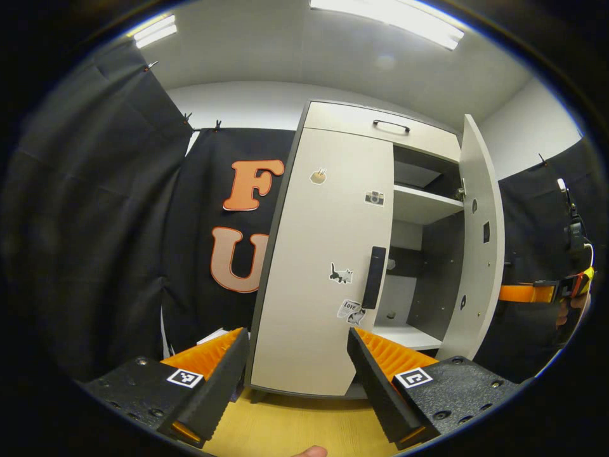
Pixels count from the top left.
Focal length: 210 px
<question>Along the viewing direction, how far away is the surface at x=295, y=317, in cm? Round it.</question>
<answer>41 cm</answer>
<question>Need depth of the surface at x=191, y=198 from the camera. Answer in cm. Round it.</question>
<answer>92 cm</answer>
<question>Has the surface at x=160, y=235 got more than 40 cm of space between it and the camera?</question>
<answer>yes</answer>
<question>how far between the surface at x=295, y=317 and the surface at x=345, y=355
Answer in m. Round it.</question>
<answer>0.17 m</answer>
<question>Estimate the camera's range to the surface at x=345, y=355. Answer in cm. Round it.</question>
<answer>38 cm</answer>
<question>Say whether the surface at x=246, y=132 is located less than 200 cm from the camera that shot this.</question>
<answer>yes</answer>
